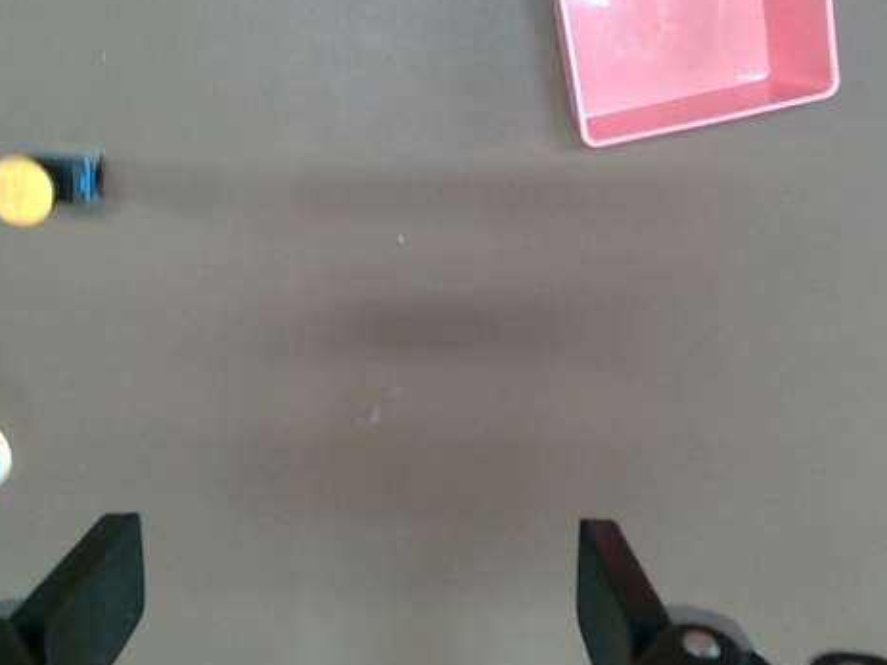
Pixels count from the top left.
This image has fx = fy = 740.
how far is the pink box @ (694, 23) off the gripper line vertically in the hand cam
A) up 17.8 cm
B) down 17.8 cm
=> A
From the hand camera, give the yellow button's vertical offset from the gripper centerline.
A) down 7.8 cm
B) up 7.8 cm
=> B
Horizontal alignment with the pink box requires moving which way, left or right?
A) left
B) right
=> B
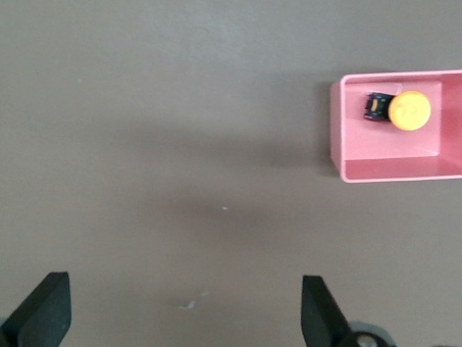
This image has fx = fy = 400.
how far is the yellow button off the gripper line vertically in the hand cam
A) up 6.3 cm
B) down 6.3 cm
=> A
From the hand camera, give the pink box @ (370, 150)'s vertical offset from the gripper centerline. (Unit: centimeters)
=> Up 1.3 cm.
Horizontal alignment with the pink box requires moving which way, left or right?
A) right
B) left
=> A
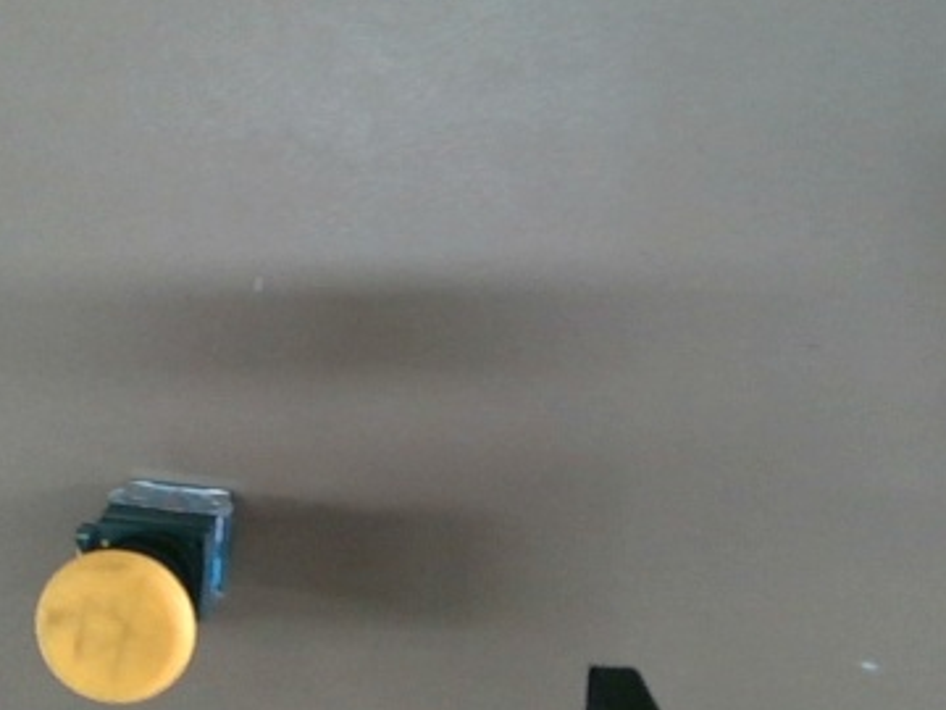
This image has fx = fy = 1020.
Horizontal alignment with the yellow button requires moving which way, left or right?
A) left
B) right
=> A
